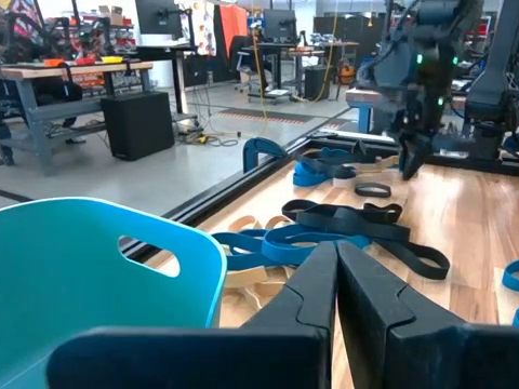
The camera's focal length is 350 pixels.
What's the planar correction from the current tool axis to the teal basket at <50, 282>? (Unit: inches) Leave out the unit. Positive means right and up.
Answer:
[-8.1, -3.8]
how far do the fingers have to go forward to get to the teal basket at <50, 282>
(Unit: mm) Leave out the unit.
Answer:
130
